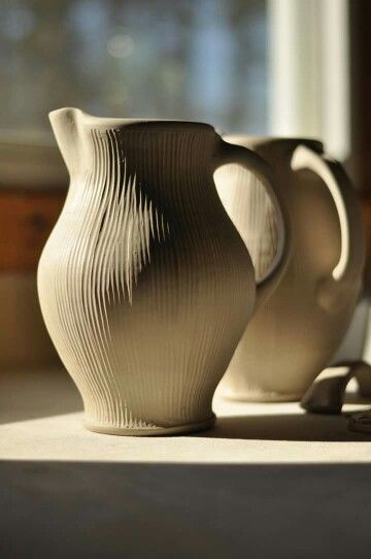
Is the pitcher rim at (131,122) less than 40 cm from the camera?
No
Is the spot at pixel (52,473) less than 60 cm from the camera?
No
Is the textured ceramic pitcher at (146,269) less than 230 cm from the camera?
Yes
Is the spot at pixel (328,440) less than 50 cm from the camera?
No
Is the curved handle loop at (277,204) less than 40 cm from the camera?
No
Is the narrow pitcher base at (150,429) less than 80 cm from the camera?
No
